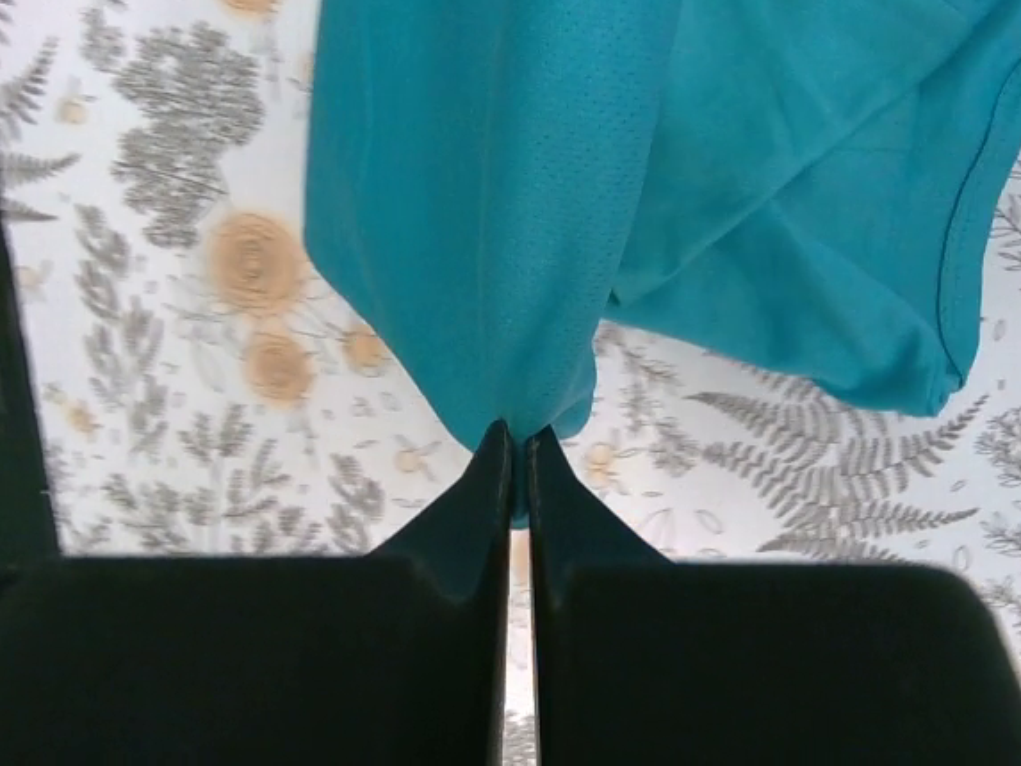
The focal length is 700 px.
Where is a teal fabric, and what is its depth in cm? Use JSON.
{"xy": [727, 132], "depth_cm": 22.9}
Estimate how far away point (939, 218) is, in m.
0.226
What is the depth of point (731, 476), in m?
0.263
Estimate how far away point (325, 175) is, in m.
0.246
